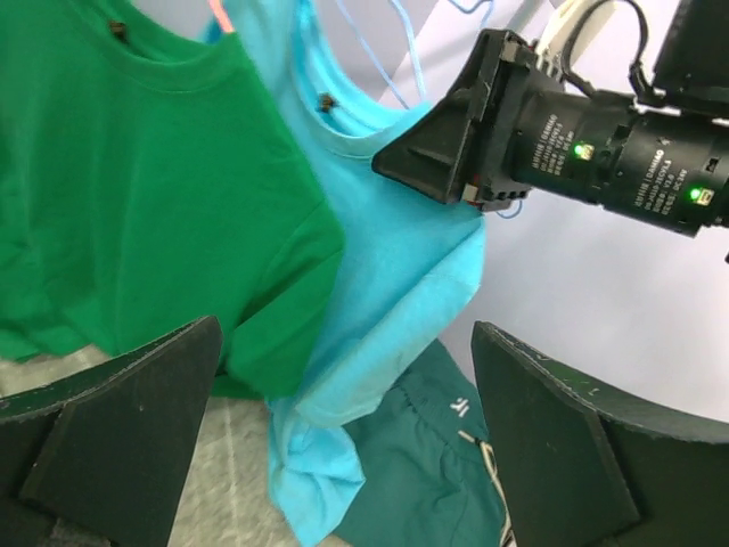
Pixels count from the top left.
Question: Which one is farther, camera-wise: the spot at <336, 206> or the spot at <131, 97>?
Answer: the spot at <336, 206>

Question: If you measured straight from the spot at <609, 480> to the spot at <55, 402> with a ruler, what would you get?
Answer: about 3.6 inches

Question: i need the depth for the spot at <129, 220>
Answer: about 14.8 inches

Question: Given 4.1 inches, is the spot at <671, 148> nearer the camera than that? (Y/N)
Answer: N

